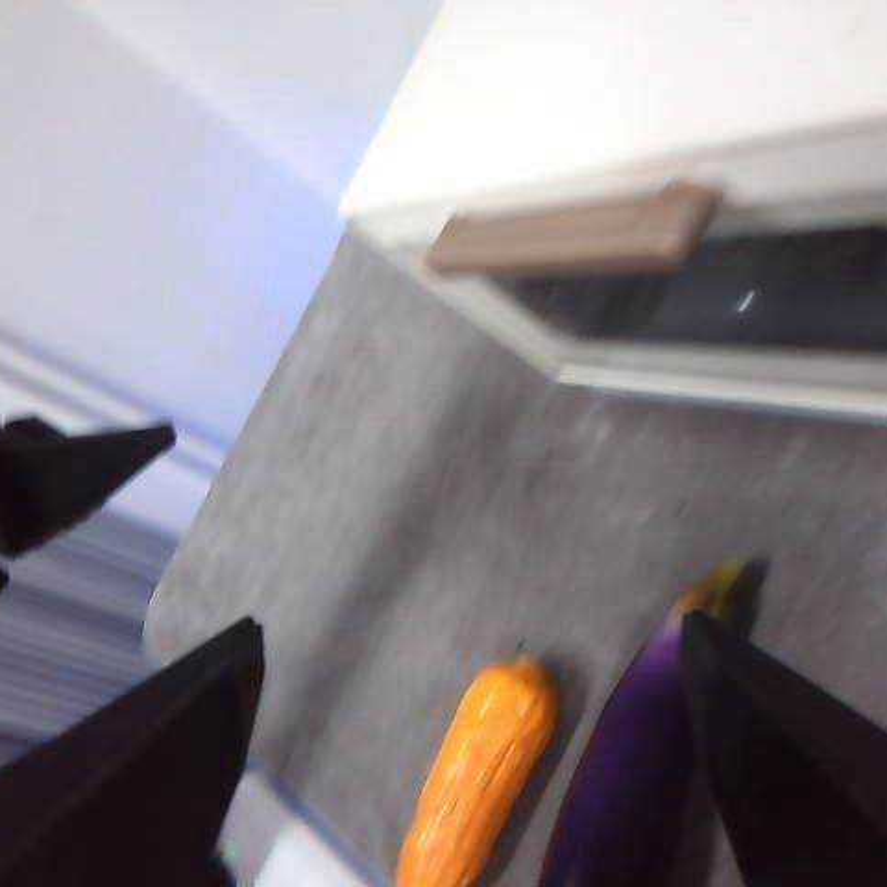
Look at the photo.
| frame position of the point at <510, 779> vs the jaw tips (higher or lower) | lower |
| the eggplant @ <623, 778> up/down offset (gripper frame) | down by 7.4 in |
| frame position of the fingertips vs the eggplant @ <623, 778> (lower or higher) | higher |
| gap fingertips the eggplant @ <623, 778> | 10.3 in |
